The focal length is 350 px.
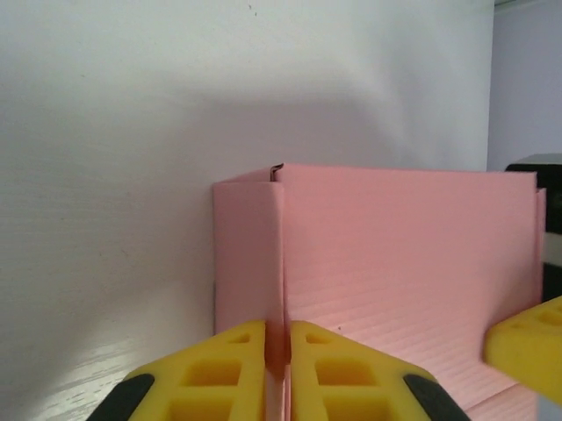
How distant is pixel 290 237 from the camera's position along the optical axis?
0.09 m

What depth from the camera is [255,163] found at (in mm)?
143

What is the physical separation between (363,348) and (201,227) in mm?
70

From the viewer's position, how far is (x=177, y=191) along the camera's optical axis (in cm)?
11.4

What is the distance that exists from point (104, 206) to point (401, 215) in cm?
9.2

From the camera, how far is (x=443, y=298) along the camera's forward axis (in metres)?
0.13

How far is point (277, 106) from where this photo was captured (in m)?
0.15

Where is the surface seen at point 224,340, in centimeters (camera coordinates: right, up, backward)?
(-1.2, -3.0, -7.8)

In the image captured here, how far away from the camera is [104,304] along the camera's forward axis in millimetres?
96

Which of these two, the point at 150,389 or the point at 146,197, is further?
the point at 146,197

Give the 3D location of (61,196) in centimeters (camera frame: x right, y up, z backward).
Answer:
(-5.5, 0.3, -8.7)

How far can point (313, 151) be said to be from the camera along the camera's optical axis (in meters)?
0.18

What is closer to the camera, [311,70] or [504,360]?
[504,360]

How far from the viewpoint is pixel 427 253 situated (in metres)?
0.12

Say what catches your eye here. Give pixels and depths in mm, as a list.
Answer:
- pink thin-card paper box (404, 263): 117 mm

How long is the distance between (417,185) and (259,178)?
0.06 m

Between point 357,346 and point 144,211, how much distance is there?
7.2cm

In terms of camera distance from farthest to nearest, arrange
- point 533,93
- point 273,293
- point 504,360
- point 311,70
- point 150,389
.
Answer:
point 533,93 → point 311,70 → point 504,360 → point 273,293 → point 150,389
